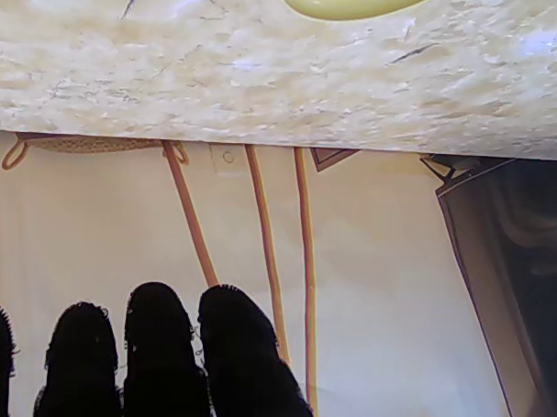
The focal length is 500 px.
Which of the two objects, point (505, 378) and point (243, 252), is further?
point (505, 378)

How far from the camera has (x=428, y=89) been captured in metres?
0.504

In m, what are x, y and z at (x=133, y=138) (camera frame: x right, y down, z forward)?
(-0.158, -0.076, 0.531)

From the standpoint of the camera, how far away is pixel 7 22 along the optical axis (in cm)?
28.1

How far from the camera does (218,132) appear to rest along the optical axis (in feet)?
1.814

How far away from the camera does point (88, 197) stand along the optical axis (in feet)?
1.574

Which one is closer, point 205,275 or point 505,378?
point 205,275

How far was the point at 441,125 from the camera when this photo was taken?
0.640 meters

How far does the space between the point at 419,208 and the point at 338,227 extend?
15.8cm

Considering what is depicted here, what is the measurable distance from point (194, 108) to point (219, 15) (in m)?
0.165

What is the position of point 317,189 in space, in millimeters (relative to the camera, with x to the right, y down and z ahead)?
(45, -24, 638)

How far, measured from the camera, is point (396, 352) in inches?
24.73

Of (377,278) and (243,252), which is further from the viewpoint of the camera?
(377,278)

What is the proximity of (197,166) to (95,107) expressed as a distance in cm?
15.1

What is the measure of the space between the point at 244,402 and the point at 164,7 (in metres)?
0.268

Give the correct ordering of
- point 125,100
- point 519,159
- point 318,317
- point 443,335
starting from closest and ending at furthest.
1. point 125,100
2. point 318,317
3. point 443,335
4. point 519,159

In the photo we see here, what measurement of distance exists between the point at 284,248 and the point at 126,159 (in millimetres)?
208

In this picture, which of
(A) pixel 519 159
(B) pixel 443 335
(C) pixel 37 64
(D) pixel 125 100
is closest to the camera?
(C) pixel 37 64

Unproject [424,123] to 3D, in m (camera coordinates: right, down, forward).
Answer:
(0.167, -0.100, 0.623)

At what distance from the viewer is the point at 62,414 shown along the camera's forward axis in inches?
3.18

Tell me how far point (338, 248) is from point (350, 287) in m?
0.048

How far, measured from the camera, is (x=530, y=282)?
2.772ft

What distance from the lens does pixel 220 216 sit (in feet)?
1.832
